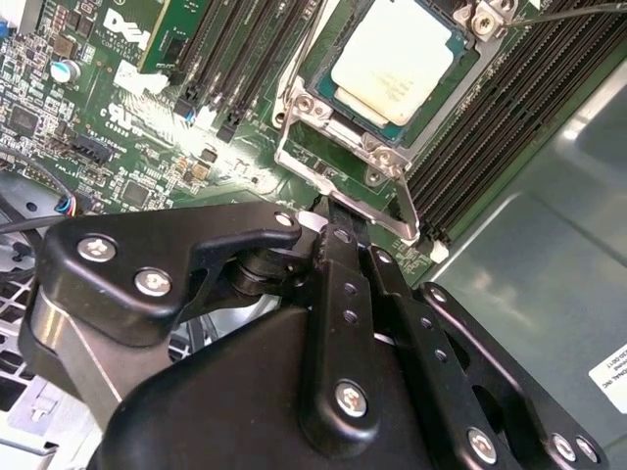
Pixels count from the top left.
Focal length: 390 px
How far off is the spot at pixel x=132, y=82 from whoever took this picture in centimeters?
around 18cm
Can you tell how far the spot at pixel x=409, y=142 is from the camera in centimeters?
around 19cm
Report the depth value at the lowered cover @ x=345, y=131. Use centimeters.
around 18cm
